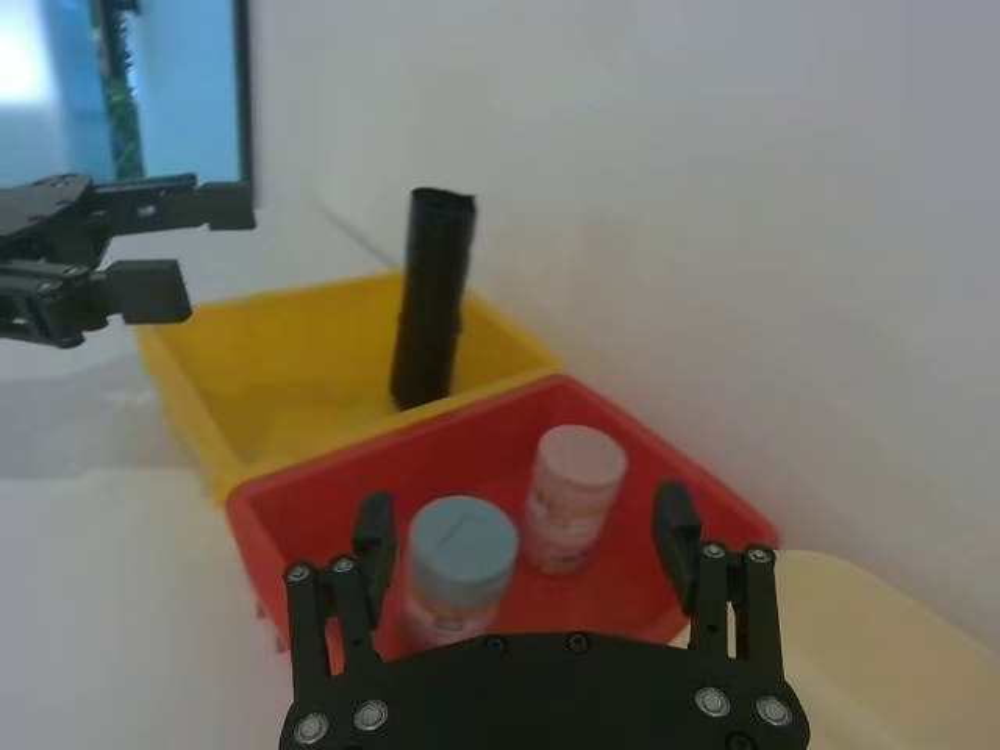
**Give me the range from the camera to the yellow bin located at column 272, row 378.**
0.47m.

**In the real world, how long is the pink-lidded jar located at column 582, row 464?**
0.09m.

**Estimate the pink-lidded jar located at column 582, row 464's real width, not how big it looks in the image.**
0.04m.

**What width must the gripper clear to close on the blue-grey lid located at column 463, row 539?**
0.05m.

**what is distance of the pink-lidded jar located at column 582, row 464 to the camera**
0.33m.

**distance camera the blue-grey lid located at column 463, row 539**
0.27m.

